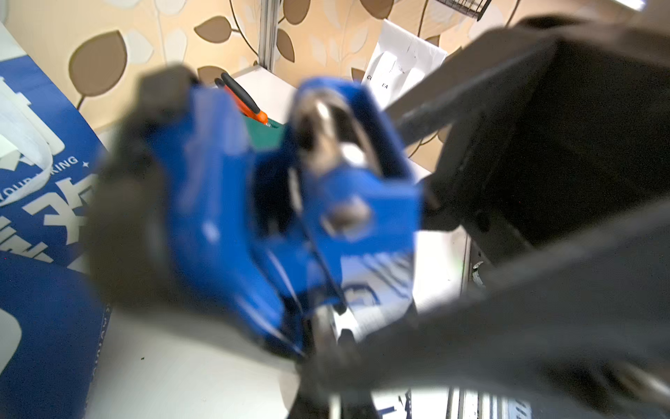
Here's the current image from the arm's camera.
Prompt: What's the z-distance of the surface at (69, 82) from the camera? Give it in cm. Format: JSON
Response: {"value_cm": 37.2}

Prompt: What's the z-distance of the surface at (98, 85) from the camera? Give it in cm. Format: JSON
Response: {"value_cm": 40.5}

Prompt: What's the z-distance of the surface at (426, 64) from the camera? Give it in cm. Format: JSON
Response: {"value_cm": 39.2}

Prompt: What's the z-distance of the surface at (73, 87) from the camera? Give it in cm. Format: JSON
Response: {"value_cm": 37.7}

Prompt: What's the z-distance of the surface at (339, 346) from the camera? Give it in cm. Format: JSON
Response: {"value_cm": 6.1}

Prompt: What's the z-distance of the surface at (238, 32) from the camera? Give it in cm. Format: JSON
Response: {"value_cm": 61.2}

